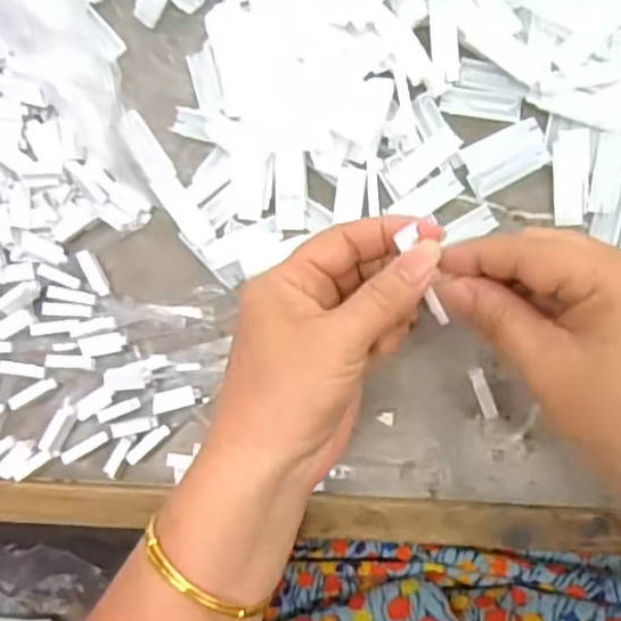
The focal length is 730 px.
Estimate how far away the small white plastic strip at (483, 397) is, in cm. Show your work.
Edge pixels: (473, 367), (494, 420)
Real size ≈ 2.6 cm
Apparent size = √((494 - 473)² + (420 - 367)²) = 57 px
Depth = focal length · real size / apparent size = 730 · 2.6 / 57 = 33.3 cm
